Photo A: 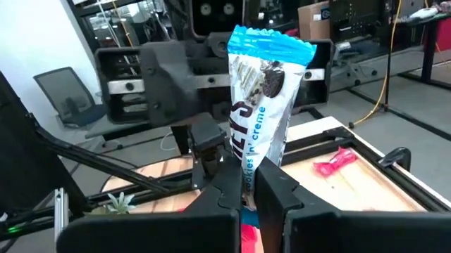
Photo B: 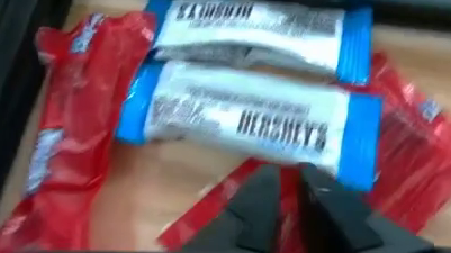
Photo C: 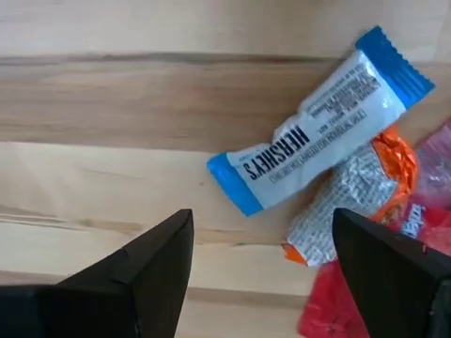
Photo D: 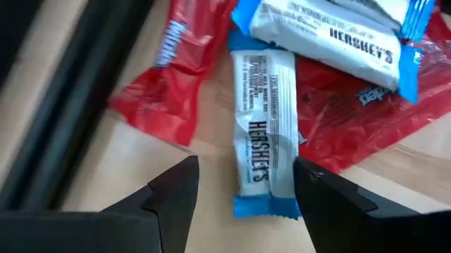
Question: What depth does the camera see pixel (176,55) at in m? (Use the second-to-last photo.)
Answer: 0.126

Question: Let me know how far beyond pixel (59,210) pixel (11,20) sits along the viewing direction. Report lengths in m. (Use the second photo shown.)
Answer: 0.030

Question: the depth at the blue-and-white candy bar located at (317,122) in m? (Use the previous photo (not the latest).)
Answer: 0.115

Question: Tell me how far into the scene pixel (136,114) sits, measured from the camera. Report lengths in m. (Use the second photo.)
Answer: 0.135

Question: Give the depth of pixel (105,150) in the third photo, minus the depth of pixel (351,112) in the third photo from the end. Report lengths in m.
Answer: 0.026

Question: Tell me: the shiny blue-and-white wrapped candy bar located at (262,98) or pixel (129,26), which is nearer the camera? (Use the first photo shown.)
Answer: shiny blue-and-white wrapped candy bar located at (262,98)

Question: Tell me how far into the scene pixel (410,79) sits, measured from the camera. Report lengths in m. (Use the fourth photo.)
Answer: 0.103

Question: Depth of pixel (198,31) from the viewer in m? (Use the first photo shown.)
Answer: 0.182

